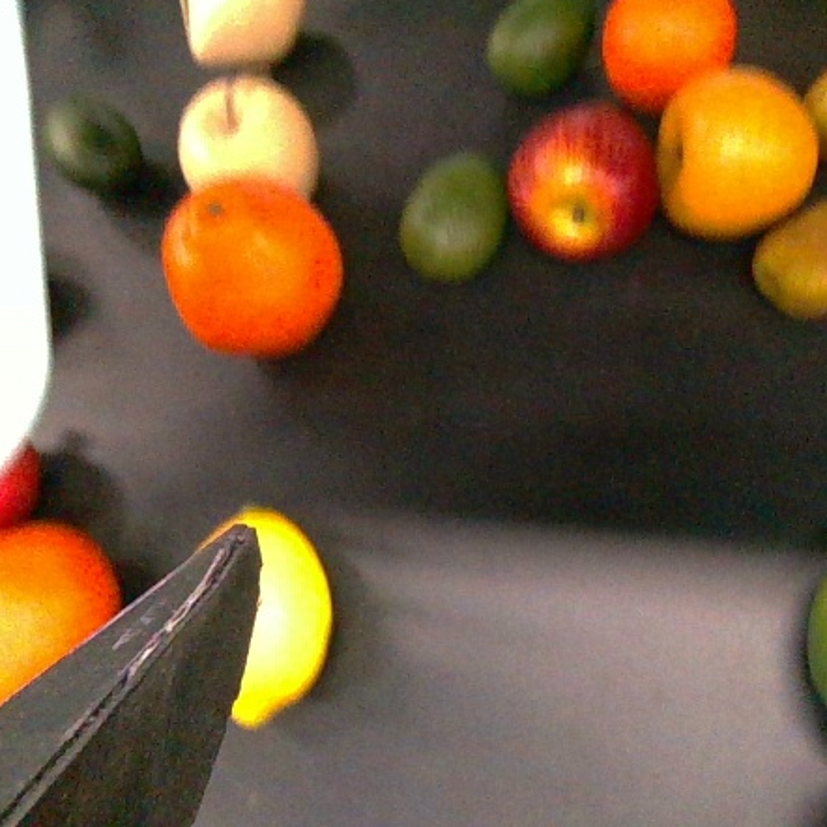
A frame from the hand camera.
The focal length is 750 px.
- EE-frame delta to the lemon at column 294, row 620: left: 3.7 in, then down: 6.9 in, then forward: 5.8 in
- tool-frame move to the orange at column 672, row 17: right: 3.7 in, then up: 1.6 in, then forward: 16.1 in
